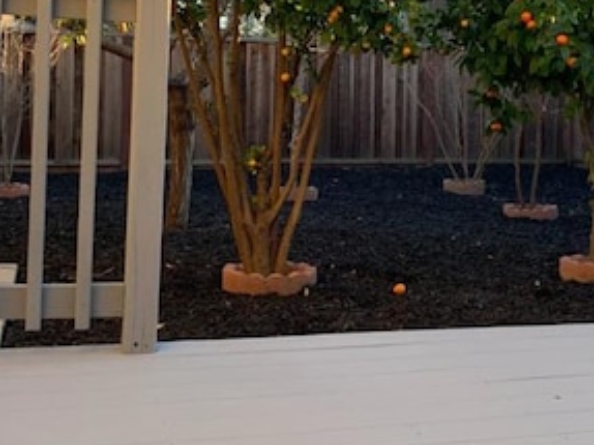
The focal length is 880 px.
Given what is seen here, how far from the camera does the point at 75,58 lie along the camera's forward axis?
29.7 ft

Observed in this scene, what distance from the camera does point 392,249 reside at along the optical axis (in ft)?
15.6

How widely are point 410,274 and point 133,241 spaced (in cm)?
179

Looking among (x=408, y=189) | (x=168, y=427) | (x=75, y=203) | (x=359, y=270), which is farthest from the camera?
(x=408, y=189)

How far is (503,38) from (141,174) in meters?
1.61

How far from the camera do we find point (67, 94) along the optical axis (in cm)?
912

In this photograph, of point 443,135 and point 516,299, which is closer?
point 516,299

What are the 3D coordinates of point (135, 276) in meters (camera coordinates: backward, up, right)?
(-2.61, -0.15, -0.45)

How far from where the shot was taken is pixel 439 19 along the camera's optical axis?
3528 millimetres

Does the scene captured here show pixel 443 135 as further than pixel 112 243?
Yes

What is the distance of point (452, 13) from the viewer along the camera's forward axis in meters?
3.49

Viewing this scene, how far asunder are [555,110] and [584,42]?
616 cm

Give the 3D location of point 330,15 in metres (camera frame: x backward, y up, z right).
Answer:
(-3.21, 0.77, 0.12)

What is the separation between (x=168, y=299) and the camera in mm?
3619

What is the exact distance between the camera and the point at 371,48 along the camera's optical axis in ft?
11.0

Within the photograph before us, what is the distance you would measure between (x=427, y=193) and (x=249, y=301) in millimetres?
4362

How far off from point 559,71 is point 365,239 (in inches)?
77.3

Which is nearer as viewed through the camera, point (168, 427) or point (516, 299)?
point (168, 427)

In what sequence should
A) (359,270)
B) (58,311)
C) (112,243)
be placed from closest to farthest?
(58,311), (359,270), (112,243)

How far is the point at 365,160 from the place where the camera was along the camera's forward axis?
9.96 metres

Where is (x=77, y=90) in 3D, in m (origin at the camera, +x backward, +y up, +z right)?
(-9.19, 1.37, -2.21)

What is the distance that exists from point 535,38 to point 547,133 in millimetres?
7281

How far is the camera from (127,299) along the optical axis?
262cm
